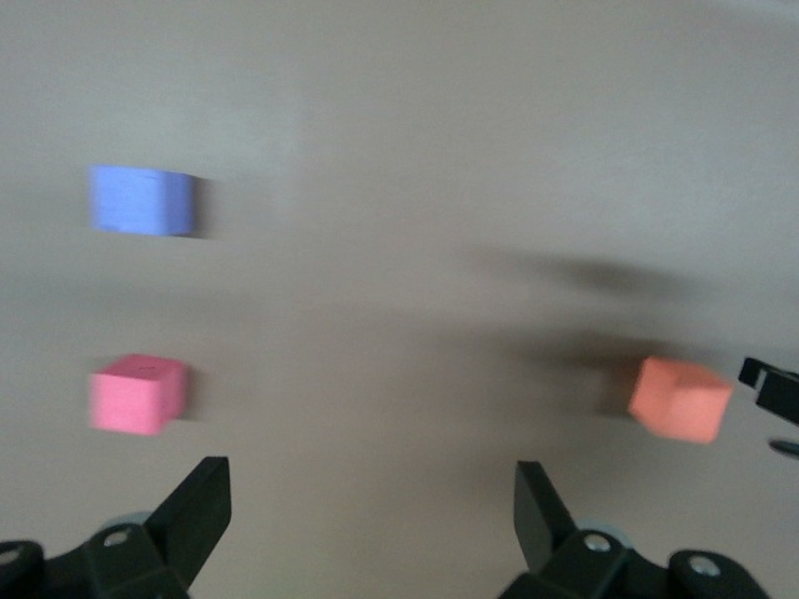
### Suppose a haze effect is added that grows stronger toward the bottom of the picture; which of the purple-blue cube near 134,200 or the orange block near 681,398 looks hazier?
The orange block

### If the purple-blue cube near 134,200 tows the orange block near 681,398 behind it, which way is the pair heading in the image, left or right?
Left

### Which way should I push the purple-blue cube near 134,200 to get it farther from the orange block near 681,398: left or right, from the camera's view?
Left

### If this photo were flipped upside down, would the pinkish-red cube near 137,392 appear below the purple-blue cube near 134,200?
No

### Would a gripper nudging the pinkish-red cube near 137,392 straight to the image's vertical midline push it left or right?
Right

